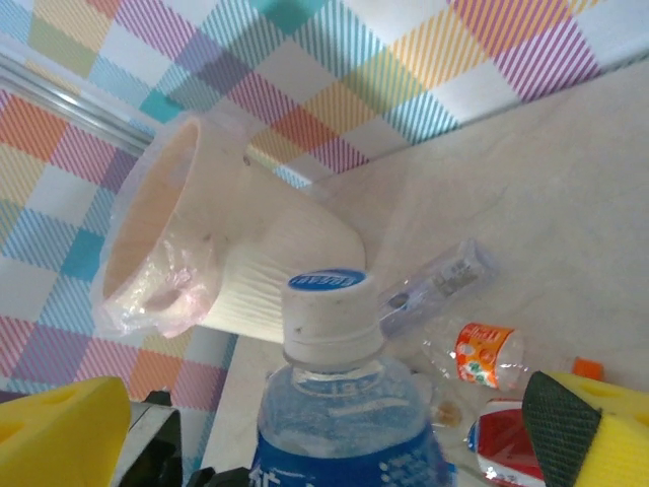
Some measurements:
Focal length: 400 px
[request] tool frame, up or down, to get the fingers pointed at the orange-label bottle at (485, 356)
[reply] down
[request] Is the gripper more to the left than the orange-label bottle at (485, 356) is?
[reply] yes
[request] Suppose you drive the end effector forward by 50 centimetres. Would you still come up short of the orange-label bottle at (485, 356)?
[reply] no
